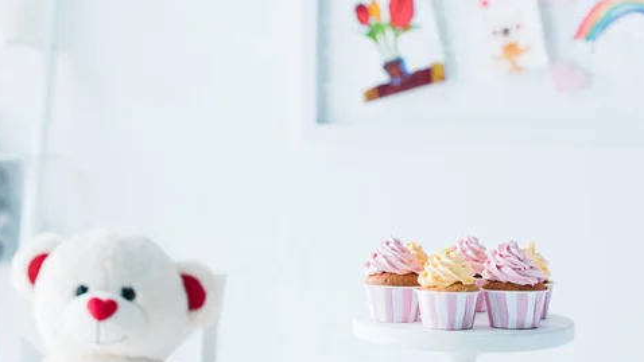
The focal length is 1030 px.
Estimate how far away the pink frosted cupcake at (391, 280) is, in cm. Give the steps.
Endpoints: (395, 237), (395, 322)
Real size ≈ 8.4 cm
Size in pixels = 322 - 237 = 85 px
Distance from the camera = focal length × real size / size in pixels = 1030 × 8.4 / 85 = 101.8 cm
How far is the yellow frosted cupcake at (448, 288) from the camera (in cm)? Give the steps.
Endpoints: (449, 247), (449, 330)
Real size ≈ 7.6 cm
Size in pixels = 330 - 247 = 83 px
Distance from the camera = focal length × real size / size in pixels = 1030 × 7.6 / 83 = 94.3 cm
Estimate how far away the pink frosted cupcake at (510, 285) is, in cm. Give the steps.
Endpoints: (514, 241), (514, 329)
Real size ≈ 8.3 cm
Size in pixels = 329 - 241 = 88 px
Distance from the camera = focal length × real size / size in pixels = 1030 × 8.3 / 88 = 97.1 cm
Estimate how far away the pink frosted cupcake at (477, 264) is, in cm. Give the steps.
Endpoints: (463, 236), (486, 311)
Real size ≈ 8.1 cm
Size in pixels = √((486 - 463)² + (311 - 236)²) = 78 px
Distance from the camera = focal length × real size / size in pixels = 1030 × 8.1 / 78 = 107.0 cm
